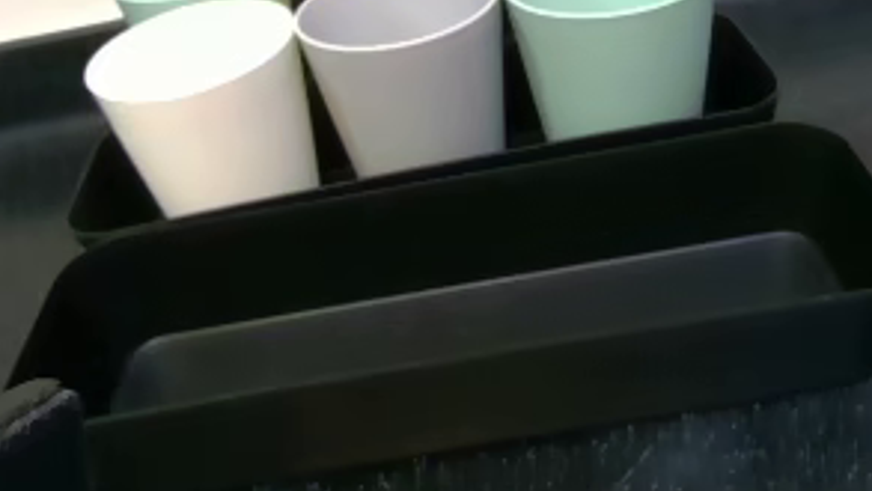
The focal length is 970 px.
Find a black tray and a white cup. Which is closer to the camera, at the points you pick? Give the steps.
Black tray: pixel (688, 263), depth ≈ 33.5 cm
White cup: pixel (221, 46), depth ≈ 37.2 cm
Compare the depths: 33.5 < 37.2
Answer: black tray
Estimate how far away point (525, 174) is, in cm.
32.5
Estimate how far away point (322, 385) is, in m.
0.26
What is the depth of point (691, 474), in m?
0.26
